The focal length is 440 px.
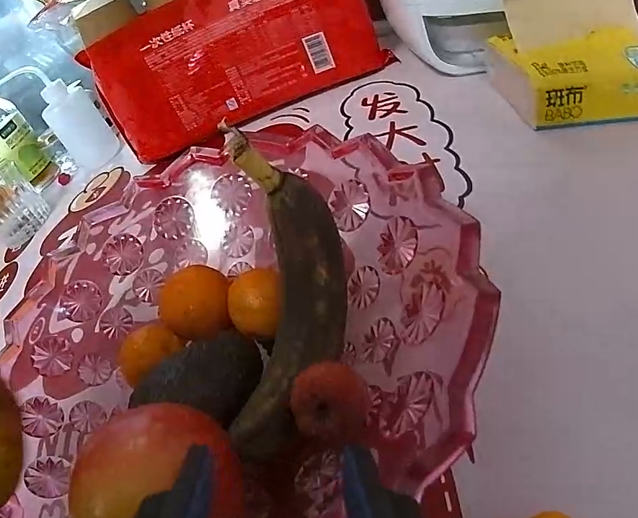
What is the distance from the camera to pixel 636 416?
0.540 feet

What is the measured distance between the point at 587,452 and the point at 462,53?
0.36 meters

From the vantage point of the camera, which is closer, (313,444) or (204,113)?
(313,444)

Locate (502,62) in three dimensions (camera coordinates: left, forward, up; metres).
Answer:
(-0.160, 0.336, 0.177)

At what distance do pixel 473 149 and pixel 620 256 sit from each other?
140 millimetres

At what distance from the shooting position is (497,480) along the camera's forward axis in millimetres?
167

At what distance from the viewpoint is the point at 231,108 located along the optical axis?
0.43m

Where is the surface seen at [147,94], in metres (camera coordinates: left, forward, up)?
(0.162, 0.391, 0.169)

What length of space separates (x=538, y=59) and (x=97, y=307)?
37.8cm

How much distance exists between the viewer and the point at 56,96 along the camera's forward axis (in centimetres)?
44.4

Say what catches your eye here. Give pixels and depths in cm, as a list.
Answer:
- dark banana (306, 294): 21.0 cm
- avocado (205, 380): 18.5 cm
- red apple (140, 467): 11.7 cm
- pink plate (450, 294): 17.0 cm
- table (637, 315): 19.8 cm

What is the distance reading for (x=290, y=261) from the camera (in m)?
0.21

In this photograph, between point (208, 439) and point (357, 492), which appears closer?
point (357, 492)

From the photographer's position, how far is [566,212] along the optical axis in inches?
10.17

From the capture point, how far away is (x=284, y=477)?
0.18 metres

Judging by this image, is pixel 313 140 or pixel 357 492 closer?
pixel 357 492

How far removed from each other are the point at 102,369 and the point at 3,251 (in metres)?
0.36

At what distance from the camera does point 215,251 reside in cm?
28.7
